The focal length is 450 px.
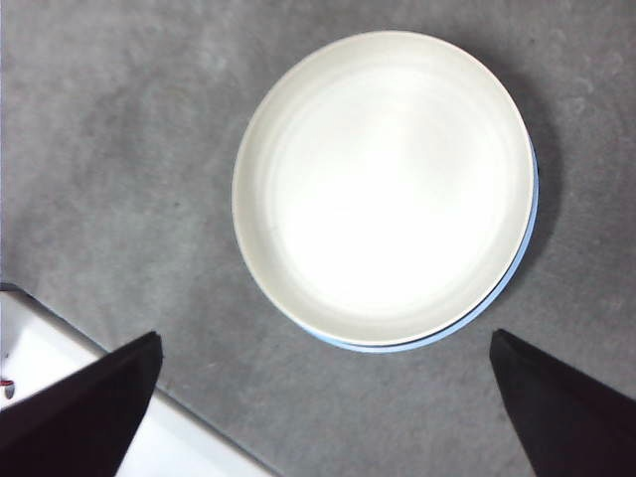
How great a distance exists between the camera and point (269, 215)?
351mm

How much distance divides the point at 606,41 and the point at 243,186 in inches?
10.20

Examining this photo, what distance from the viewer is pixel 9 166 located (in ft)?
1.806

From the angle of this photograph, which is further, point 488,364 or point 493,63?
point 493,63

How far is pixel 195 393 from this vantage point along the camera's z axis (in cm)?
37.2

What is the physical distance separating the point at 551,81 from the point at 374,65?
0.381ft

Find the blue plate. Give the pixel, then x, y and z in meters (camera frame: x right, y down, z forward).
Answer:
(417, 344), at (0.056, 0.066, 0.273)

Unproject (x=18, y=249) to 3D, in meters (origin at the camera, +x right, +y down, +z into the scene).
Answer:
(-0.353, 0.015, 0.516)

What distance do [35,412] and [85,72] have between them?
0.526 m

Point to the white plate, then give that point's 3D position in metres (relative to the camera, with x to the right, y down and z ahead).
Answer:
(383, 184), at (0.041, -0.038, 0.319)

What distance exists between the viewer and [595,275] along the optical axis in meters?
0.258

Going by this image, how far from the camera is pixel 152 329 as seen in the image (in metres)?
0.404

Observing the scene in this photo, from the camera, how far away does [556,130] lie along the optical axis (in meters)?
0.280

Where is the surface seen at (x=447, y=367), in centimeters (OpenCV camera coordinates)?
(7.8, 8.4, 28.8)

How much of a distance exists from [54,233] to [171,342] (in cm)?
21.2

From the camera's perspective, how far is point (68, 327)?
461mm

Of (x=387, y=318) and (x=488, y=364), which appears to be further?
(x=387, y=318)

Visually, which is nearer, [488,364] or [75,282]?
[488,364]

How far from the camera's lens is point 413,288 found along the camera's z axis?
0.302 m
